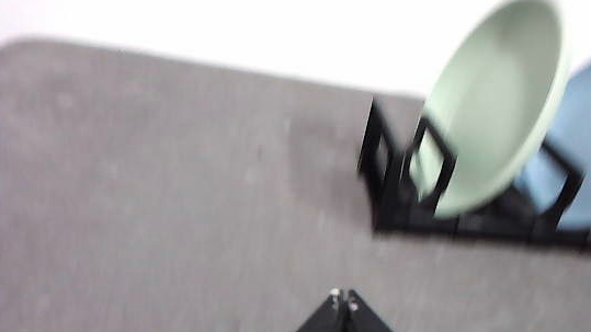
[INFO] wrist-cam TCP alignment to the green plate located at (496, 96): right: 0.142 meters, up: 0.005 meters
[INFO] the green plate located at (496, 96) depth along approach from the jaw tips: 0.358 meters
